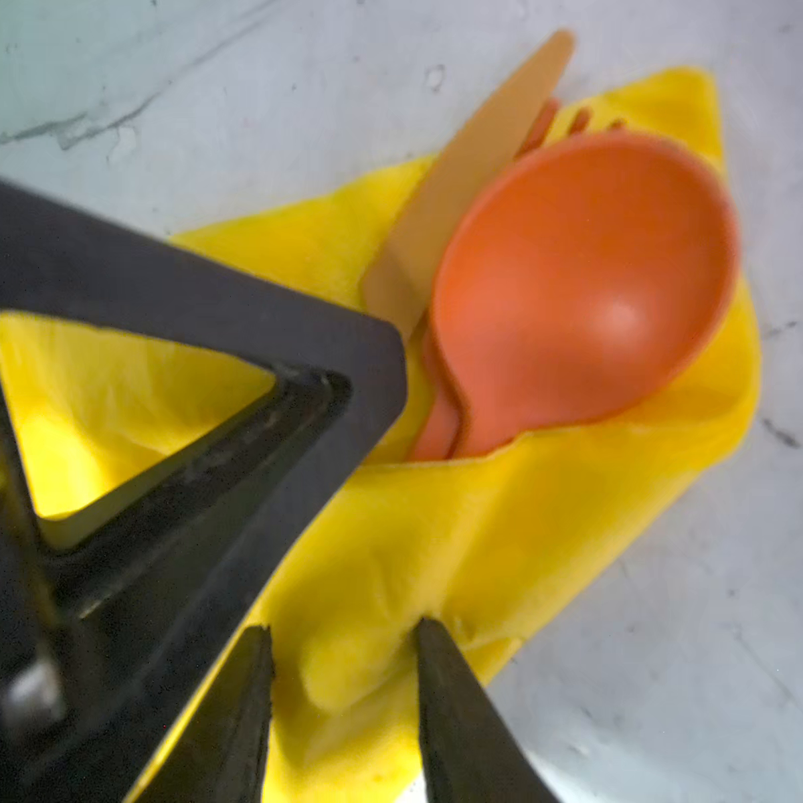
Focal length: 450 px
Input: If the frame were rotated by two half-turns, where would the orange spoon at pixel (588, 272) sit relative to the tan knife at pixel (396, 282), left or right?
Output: right
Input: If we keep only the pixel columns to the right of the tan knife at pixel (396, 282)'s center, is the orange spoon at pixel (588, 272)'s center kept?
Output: yes
